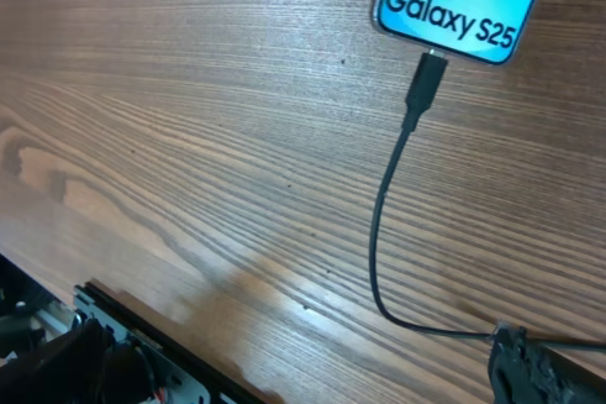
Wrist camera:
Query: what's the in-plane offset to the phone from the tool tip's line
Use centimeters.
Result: 6.5 centimetres to the right, then 7.2 centimetres up.
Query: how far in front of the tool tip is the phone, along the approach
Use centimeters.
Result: 11.0 centimetres.
